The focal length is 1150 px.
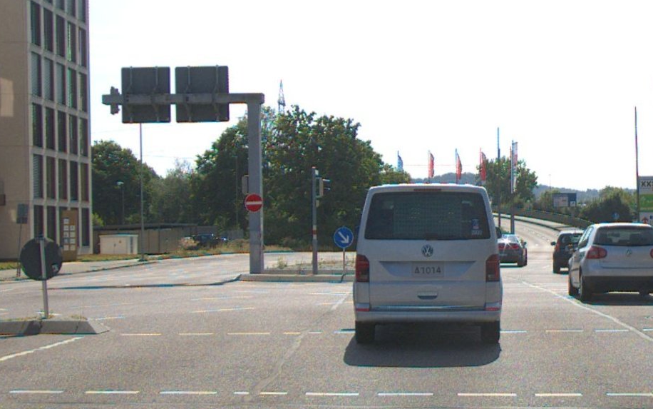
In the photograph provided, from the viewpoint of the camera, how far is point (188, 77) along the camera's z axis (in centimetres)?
4041

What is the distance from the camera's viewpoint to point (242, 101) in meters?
39.4

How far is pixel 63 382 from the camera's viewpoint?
11181mm

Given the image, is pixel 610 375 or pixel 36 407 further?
pixel 610 375

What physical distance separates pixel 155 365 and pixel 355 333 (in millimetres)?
3934

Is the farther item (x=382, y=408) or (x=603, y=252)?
(x=603, y=252)

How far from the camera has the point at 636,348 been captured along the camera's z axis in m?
13.6

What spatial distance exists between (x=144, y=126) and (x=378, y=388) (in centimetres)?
3084

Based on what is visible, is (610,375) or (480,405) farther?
(610,375)

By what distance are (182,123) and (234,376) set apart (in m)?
29.2

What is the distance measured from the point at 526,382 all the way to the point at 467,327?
260 cm

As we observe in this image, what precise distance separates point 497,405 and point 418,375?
194 centimetres

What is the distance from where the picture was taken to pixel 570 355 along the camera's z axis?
512 inches

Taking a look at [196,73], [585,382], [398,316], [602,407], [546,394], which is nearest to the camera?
[602,407]

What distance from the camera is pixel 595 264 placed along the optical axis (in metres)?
21.0

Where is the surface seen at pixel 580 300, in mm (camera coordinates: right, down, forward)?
(4968, 1784, 22181)

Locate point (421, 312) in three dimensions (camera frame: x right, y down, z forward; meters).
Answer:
(1.11, 1.20, 13.40)

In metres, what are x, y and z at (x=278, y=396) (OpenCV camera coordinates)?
(-0.42, 1.60, 10.18)

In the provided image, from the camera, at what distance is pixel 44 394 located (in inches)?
413

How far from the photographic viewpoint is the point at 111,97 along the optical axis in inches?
1593

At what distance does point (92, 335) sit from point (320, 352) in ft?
14.4

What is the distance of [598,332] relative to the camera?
1548 centimetres

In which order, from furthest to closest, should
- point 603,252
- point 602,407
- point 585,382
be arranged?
point 603,252
point 585,382
point 602,407
